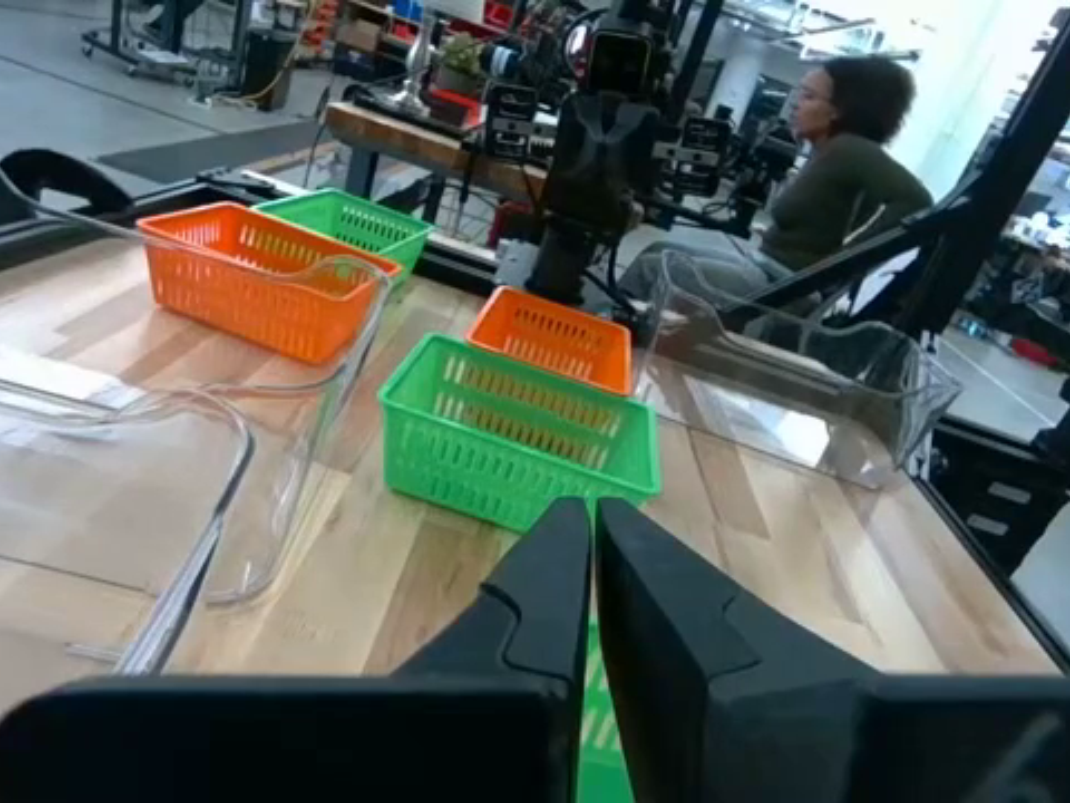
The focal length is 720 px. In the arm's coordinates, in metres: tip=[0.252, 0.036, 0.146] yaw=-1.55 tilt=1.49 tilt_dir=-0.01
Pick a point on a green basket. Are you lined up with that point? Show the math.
Green basket: pixel (464, 438)
Where the gripper would land, going straight down: below the image
Gap right in the image ≈ -0.012 m
Gap up in the image ≈ 0.245 m
Image right, in the arm's axes = (cos(yaw), sin(yaw)) = (cos(-1.55), sin(-1.55)) = (0.021, -1.000)
Image up, in the arm's axes = (-sin(yaw), cos(yaw)) = (1.000, 0.021)
Move = gap right × image right + gap up × image up = -0.012 × (0.021, -1.000) + 0.245 × (1.000, 0.021) = (0.245, 0.017) m
New position = tip + move = (0.252, 0.036) + (0.245, 0.017) = (0.497, 0.053) m
Distance to move = √(0.245² + 0.017²) = 0.246 m
Lined up (within 0.02 m)? 0.246 ≥ 0.02, so no
